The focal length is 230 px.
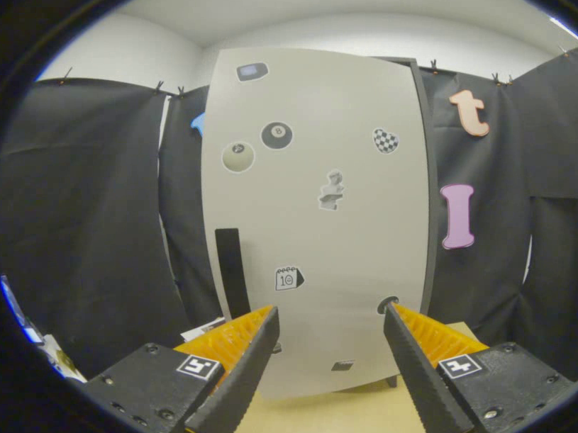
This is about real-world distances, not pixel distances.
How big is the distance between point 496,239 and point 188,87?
6.067ft

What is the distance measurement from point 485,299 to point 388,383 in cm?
67.1

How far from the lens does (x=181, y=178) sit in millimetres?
1047

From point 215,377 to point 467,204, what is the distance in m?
0.98

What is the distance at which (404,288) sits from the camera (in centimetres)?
32.1

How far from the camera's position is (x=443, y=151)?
72.9 cm

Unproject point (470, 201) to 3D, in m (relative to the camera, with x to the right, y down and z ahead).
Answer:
(0.702, -0.078, 0.708)

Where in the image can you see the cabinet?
(320, 245)

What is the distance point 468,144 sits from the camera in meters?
0.69

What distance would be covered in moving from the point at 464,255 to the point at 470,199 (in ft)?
0.87

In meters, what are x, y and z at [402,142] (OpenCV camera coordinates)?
(0.166, -0.131, 0.304)

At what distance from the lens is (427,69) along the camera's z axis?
0.70 meters

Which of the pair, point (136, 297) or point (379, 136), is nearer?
point (379, 136)

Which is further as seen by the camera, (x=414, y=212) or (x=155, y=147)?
(x=155, y=147)

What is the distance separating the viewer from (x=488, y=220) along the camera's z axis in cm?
68.7

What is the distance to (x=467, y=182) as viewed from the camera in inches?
27.85

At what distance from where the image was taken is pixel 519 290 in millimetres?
625
